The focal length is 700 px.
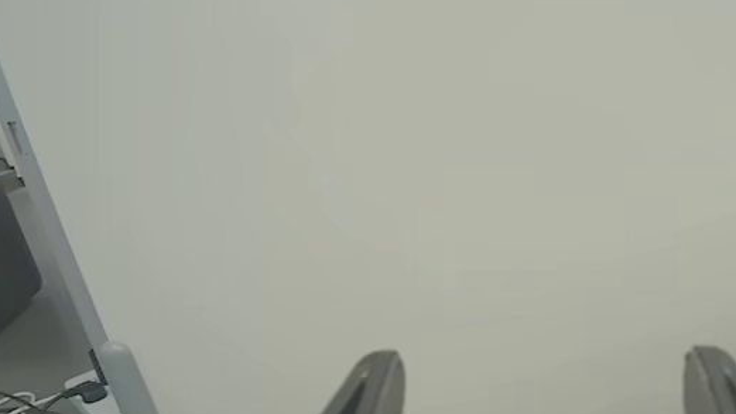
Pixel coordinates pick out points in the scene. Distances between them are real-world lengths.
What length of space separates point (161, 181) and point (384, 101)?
0.267 m

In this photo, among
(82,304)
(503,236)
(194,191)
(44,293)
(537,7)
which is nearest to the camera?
(537,7)

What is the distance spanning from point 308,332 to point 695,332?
44.5 centimetres

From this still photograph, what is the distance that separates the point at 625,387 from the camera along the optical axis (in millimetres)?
742

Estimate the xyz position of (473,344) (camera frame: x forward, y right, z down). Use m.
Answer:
(0.779, 0.118, 0.156)

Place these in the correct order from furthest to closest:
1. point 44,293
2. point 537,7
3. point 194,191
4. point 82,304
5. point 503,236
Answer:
1. point 44,293
2. point 82,304
3. point 194,191
4. point 503,236
5. point 537,7

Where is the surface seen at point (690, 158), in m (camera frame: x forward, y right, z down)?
(0.644, 0.311, -0.051)

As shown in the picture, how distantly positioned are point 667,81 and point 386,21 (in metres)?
0.270

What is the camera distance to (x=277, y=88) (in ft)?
2.456

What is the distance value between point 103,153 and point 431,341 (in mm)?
400

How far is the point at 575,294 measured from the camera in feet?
2.373

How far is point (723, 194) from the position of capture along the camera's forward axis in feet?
2.111

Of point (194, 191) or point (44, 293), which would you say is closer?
point (194, 191)

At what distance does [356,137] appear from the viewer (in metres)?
0.741

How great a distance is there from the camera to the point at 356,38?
0.708 meters

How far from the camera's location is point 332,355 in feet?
2.747

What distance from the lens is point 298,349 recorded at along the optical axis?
850 millimetres

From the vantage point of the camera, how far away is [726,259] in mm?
661

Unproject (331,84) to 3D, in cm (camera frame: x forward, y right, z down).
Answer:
(73.0, -3.2, -11.8)

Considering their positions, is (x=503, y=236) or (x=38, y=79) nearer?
(x=503, y=236)

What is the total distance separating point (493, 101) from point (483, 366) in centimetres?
30.4

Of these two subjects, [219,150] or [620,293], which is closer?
[620,293]

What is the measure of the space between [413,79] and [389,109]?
39 millimetres
